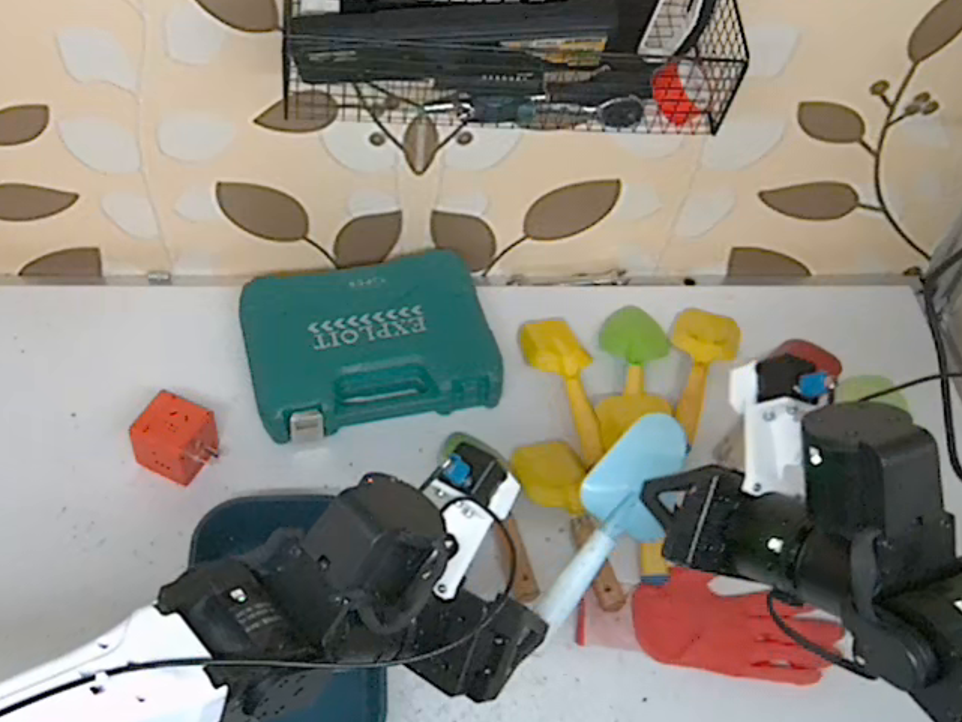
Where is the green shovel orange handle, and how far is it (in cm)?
(629, 335), 117.2 cm
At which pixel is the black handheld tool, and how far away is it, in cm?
(647, 8), 86.9 cm
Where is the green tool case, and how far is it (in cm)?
(384, 336), 111.4 cm
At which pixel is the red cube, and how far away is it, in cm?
(173, 436), 103.5 cm
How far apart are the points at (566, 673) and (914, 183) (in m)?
0.651
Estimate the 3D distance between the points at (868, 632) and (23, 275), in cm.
98.0
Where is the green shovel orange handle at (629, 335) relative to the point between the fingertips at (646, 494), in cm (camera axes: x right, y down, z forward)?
8.3, -13.4, 37.6
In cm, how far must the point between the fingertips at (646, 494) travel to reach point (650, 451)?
3.3
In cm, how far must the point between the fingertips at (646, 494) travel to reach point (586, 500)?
4.3
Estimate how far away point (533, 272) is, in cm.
125.4
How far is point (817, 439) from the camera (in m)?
0.603
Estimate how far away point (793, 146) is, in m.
1.124
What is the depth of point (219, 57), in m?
1.029
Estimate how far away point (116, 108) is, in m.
1.088
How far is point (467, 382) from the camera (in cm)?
108.2
